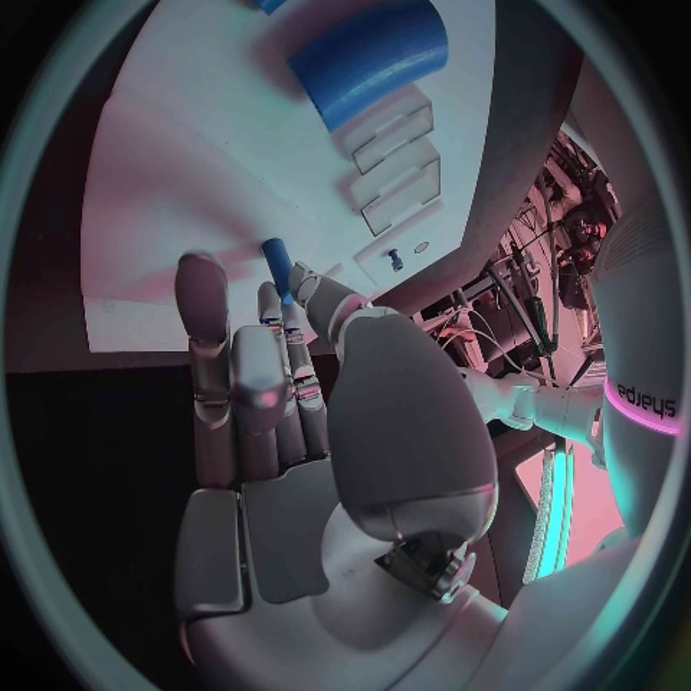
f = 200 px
Does the spot at <258, 277> appear deeper in the image than the spot at <435, 279>? (yes/no)
Answer:
No.
Locate a slim blue pin with one point.
Answer:
<275, 265>
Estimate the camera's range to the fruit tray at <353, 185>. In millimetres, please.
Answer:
The camera can't see the fruit tray from here.
